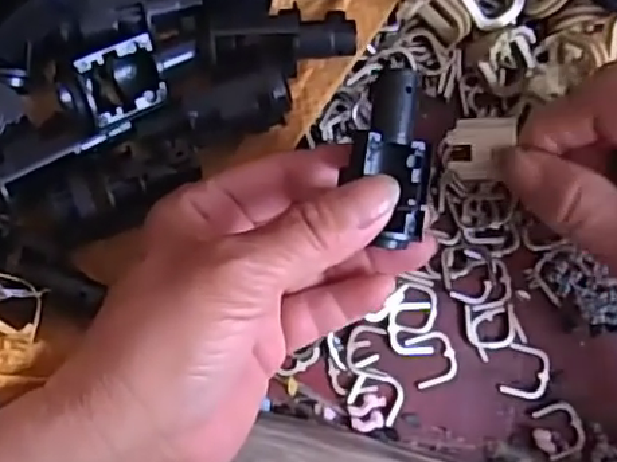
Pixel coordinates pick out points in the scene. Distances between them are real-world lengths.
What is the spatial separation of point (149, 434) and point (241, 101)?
0.11 metres

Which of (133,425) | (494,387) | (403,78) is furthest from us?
(494,387)

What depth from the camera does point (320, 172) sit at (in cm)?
25.7

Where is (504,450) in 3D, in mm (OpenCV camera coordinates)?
(70, 79, 309)

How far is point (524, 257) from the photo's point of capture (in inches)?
12.36

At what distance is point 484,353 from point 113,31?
17.6 centimetres

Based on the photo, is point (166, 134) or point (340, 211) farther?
point (166, 134)

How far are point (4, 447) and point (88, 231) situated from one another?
7.7cm

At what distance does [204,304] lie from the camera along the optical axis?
214 mm

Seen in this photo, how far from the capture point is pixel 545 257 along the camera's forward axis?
0.31m

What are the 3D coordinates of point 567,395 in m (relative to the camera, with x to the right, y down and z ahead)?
(0.094, 0.060, 0.315)

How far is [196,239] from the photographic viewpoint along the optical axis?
229 mm

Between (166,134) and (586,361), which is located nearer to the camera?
(166,134)

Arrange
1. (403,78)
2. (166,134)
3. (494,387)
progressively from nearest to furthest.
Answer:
(403,78), (166,134), (494,387)

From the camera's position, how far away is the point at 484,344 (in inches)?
12.16

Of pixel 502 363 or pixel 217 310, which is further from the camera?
pixel 502 363

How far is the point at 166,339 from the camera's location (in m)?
0.21

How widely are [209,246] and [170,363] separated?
0.113 ft

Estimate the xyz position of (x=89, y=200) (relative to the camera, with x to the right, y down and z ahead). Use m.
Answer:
(-0.072, -0.010, 0.258)

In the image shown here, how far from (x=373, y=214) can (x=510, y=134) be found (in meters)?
0.06

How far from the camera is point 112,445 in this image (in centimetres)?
21.2

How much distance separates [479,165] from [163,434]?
0.13 m

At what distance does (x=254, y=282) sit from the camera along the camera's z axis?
22.0cm
